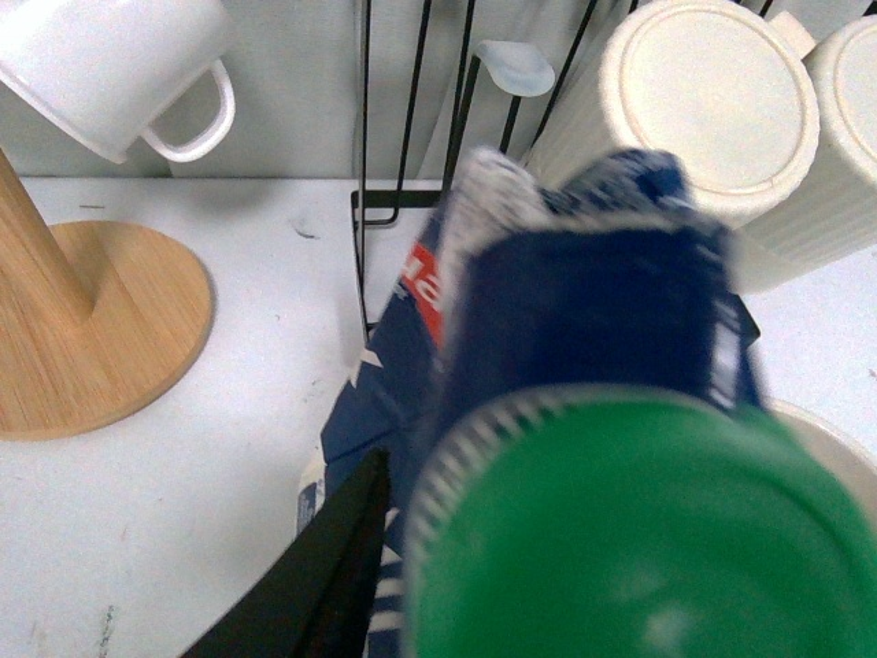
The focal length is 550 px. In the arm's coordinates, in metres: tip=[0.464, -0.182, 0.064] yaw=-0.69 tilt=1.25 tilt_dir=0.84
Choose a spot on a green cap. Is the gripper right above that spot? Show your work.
Green cap: pixel (636, 535)
Spot straight below the gripper: (486, 452)
Offset right in the image ~ 0.011 m
Offset up in the image ~ -0.025 m
Image right, in the arm's axes = (cos(yaw), sin(yaw)) = (cos(-0.69), sin(-0.69)) = (0.771, -0.637)
Image up, in the arm's axes = (-sin(yaw), cos(yaw)) = (0.637, 0.771)
Move = offset right * image right + offset up * image up = 0.011 * (0.771, -0.637) + (-0.025) * (0.637, 0.771) = (-0.007, -0.026) m
Goal = tip + move = (0.464, -0.182) + (-0.007, -0.026) = (0.457, -0.208) m
Distance to move = sqrt((-0.007)**2 + (-0.026)**2) = 0.027 m
Lined up (within 0.02 m)? 0.027 >= 0.02, so no
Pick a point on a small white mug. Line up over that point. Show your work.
Small white mug: pixel (117, 61)
Spot straight below the gripper: (486, 452)
Offset right in the image ~ -0.112 m
Offset up in the image ~ 0.125 m
Image right, in the arm's axes = (cos(yaw), sin(yaw)) = (cos(-0.69), sin(-0.69)) = (0.771, -0.637)
Image up, in the arm's axes = (-sin(yaw), cos(yaw)) = (0.637, 0.771)
Move = offset right * image right + offset up * image up = -0.112 * (0.771, -0.637) + 0.125 * (0.637, 0.771) = (-0.007, 0.168) m
Goal = tip + move = (0.464, -0.182) + (-0.007, 0.168) = (0.457, -0.014) m
Distance to move = sqrt((-0.007)**2 + 0.168**2) = 0.168 m
Lined up before moving (within 0.02 m)? 0.168 >= 0.02, so no
